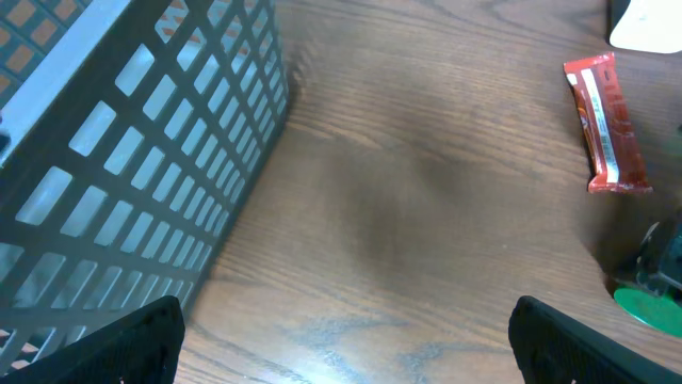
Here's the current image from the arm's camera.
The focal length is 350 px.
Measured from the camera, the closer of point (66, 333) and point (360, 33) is point (66, 333).
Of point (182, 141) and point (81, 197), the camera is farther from point (182, 141).
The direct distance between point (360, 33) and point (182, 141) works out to thirty-three centimetres.
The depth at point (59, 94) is fourteen centimetres.
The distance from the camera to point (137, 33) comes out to sixteen centimetres.
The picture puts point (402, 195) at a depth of thirty-eight centimetres.
